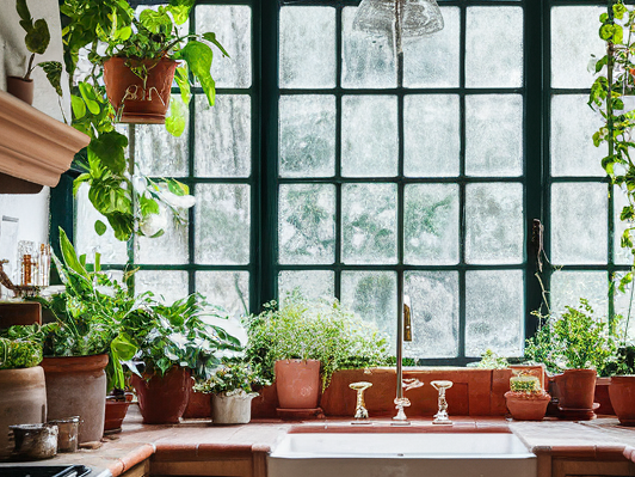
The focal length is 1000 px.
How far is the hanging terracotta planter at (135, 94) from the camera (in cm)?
321.9
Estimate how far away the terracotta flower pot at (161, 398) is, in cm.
326.8
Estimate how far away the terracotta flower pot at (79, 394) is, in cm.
274.8
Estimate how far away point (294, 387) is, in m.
3.416
